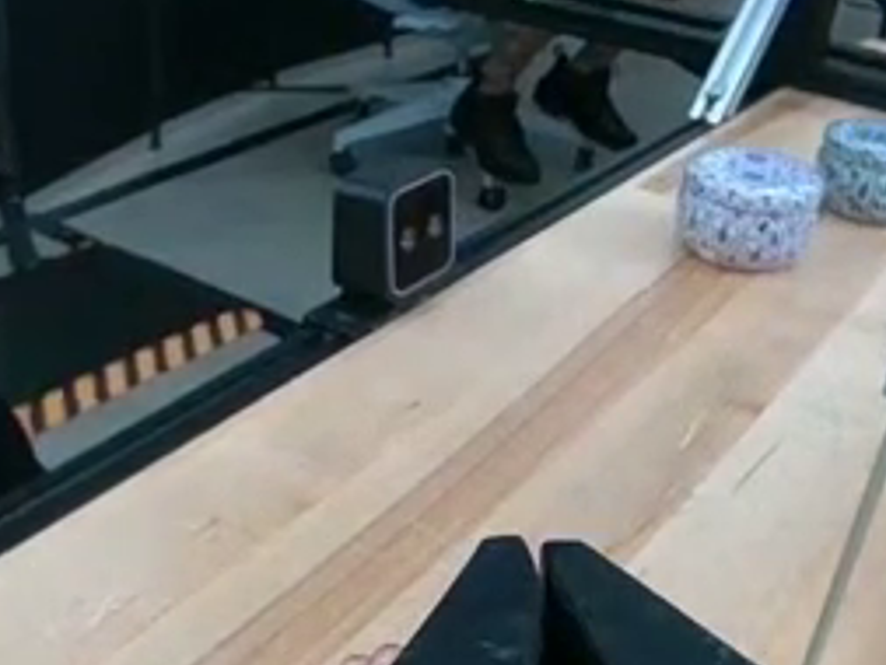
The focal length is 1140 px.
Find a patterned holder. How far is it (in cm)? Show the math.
Position in the image: (747, 187)
Edge pixels: (679, 197), (814, 220)
Size in pixels = √((814 − 679)² + (220 − 197)²) = 137 px
Actual size ≈ 5.9 cm
Depth = focal length × actual size / size in pixels = 1140 × 5.9 / 137 = 49.1 cm
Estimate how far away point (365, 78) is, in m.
3.190
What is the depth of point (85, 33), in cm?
245.2
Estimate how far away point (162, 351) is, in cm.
204.3
